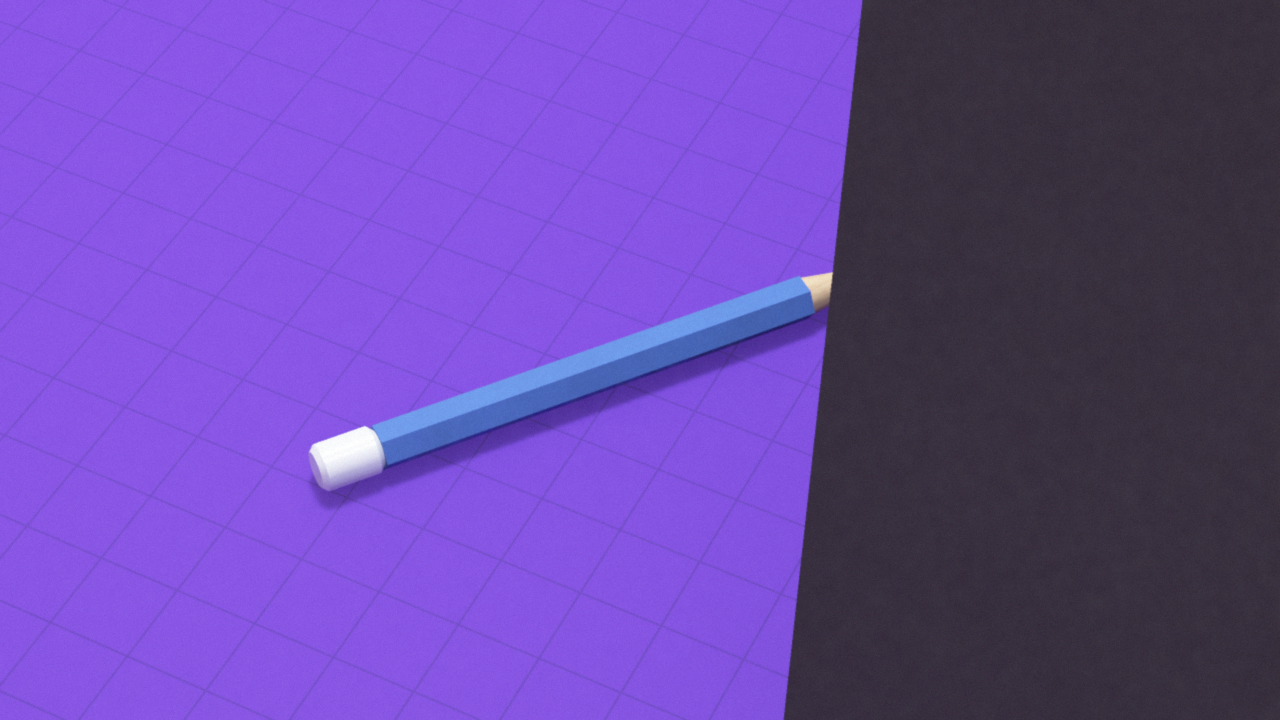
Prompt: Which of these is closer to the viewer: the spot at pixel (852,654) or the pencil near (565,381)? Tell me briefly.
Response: Closer: the spot at pixel (852,654)

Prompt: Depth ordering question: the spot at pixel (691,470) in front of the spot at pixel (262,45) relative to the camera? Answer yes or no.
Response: Yes

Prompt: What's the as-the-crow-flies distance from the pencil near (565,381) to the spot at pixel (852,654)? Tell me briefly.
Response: Around 11.2 centimetres.

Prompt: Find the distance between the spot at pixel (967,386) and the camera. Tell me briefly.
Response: It's 31.4 centimetres away.

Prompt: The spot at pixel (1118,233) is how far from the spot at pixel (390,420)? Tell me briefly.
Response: It comes to 19.0 centimetres.

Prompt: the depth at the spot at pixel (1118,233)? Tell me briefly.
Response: Depth: 28.7 centimetres.

